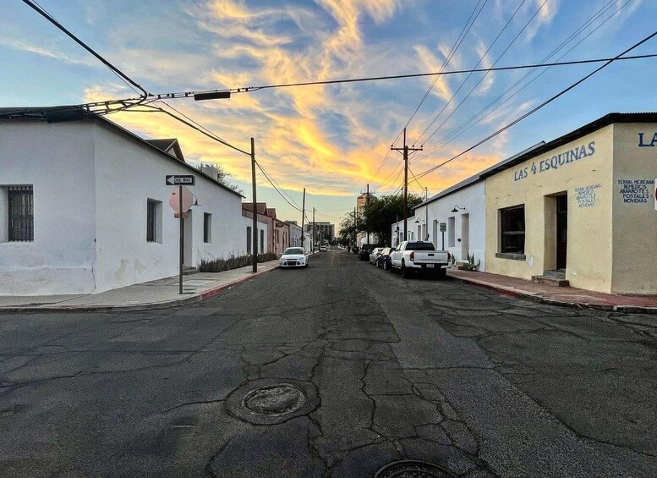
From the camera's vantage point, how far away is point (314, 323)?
8.22 meters

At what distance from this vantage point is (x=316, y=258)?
160 feet

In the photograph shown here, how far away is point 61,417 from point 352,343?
13.1 feet

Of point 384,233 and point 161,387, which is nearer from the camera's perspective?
point 161,387

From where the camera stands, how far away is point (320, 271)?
24.3 meters

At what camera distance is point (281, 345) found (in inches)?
255

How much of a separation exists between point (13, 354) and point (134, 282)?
8816 mm

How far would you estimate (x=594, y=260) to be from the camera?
42.1 feet

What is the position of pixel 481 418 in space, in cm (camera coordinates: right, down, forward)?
(144, 168, 378)

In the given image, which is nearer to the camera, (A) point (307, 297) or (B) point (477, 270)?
(A) point (307, 297)

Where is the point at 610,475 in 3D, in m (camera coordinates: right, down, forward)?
(2.00, 1.67, 2.85)

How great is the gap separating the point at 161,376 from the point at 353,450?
116 inches

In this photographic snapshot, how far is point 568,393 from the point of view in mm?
4398

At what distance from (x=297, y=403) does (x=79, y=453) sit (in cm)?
190

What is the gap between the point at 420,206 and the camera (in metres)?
38.5

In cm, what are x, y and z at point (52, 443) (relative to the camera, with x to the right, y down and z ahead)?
(-231, 171, 337)

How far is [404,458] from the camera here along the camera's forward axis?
3.06 meters

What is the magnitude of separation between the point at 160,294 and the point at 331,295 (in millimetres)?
5125

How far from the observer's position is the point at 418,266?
61.5 ft

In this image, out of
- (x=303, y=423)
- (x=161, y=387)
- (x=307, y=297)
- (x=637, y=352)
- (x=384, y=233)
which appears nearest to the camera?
(x=303, y=423)

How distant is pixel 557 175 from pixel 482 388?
12961 millimetres

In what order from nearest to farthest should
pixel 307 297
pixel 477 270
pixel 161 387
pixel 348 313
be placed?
pixel 161 387, pixel 348 313, pixel 307 297, pixel 477 270
